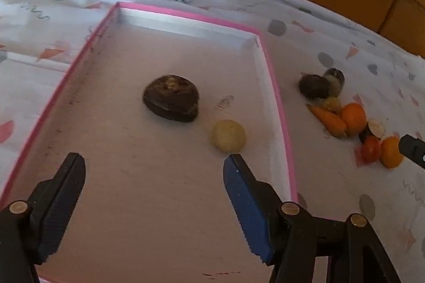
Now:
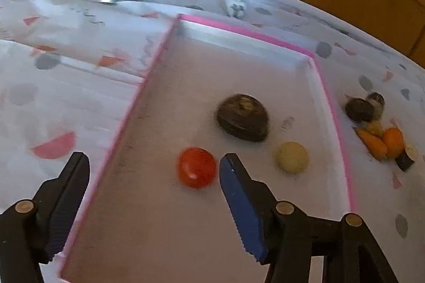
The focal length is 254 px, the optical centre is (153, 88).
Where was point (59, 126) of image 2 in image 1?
[1, 117]
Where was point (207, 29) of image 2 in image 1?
[146, 14]
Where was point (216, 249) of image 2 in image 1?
[138, 230]
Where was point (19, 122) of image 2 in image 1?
out of view
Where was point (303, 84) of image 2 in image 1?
[248, 63]
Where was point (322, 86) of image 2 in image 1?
[266, 63]
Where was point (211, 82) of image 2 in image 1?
[146, 66]
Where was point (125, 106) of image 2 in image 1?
hidden
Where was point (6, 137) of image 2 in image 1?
out of view
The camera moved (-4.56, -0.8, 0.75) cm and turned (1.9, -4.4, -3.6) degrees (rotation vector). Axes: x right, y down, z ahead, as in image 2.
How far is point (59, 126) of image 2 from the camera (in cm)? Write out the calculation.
In image 1: (1, 117)
Lens distortion: too large to triangulate
Estimated depth ≈ 20.2 cm
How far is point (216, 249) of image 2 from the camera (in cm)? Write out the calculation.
In image 1: (138, 230)
Lens distortion: too large to triangulate
Estimated depth ≈ 13.7 cm
